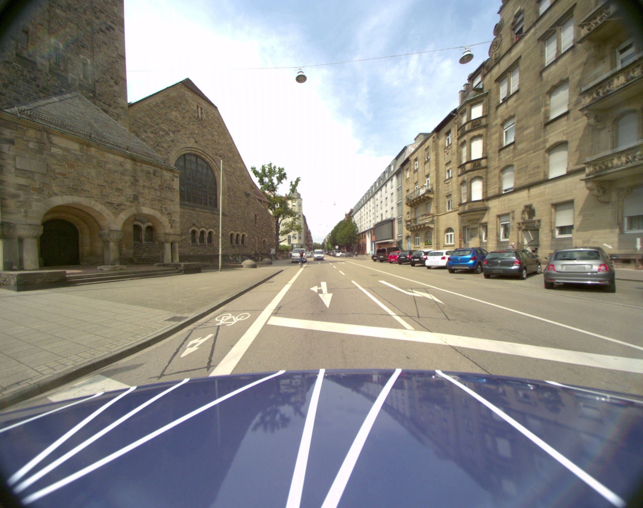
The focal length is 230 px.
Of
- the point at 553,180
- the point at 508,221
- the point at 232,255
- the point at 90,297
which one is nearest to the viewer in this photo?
the point at 90,297

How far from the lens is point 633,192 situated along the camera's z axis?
34.9ft

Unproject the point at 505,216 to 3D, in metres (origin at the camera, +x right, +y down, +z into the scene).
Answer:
(14.39, -3.13, 17.74)

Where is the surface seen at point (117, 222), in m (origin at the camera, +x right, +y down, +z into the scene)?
(-10.77, -1.79, 11.83)

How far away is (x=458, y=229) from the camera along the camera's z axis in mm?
23513

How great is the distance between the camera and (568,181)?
519 inches

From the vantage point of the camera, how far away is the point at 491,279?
38.3 feet

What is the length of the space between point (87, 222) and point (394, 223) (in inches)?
1645

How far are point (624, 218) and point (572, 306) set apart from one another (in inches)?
353

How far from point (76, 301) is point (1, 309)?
4.59 feet

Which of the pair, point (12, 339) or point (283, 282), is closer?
point (12, 339)

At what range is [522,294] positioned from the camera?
28.5 feet

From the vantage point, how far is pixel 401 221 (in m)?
40.3

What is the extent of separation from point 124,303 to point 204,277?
21.1 ft

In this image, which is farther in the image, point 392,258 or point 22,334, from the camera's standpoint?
point 392,258

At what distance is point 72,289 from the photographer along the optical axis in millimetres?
9096

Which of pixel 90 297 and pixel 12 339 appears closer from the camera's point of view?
pixel 12 339

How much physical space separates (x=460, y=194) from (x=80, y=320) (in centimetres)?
2791

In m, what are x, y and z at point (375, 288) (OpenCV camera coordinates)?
(2.23, 1.37, 9.59)

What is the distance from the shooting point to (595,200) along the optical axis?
11936mm

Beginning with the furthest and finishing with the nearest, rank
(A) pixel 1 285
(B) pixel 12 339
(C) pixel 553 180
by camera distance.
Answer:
(C) pixel 553 180 > (A) pixel 1 285 > (B) pixel 12 339

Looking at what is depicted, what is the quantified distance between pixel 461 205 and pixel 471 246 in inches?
160

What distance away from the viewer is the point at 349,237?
224 ft
